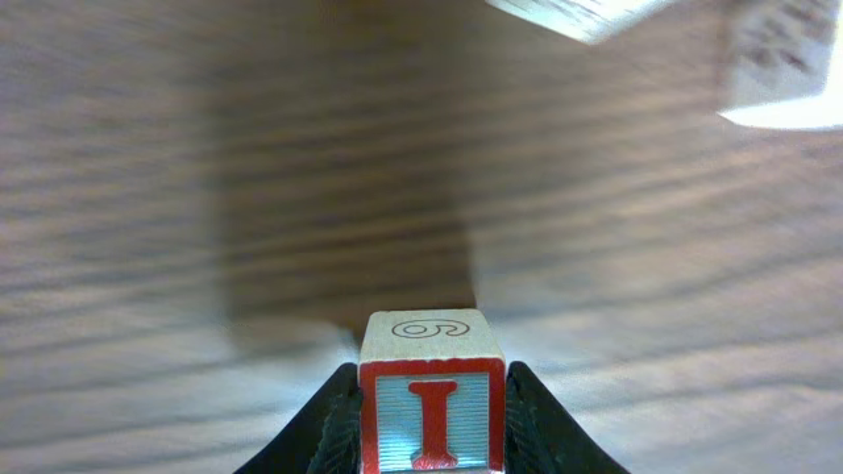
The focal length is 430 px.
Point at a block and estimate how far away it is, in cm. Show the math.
Pixel: (431, 377)
Edge pixels: (364, 392), (504, 389)
Apparent size = sqrt((504 - 364)^2 + (392 - 389)^2) = 140 px
True size: about 2.7 cm
Distance = focal length * true size / apparent size = 430 * 2.7 / 140 = 8.3 cm
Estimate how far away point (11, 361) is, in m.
0.100
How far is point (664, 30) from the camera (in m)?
0.108
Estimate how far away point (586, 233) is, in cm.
11.3
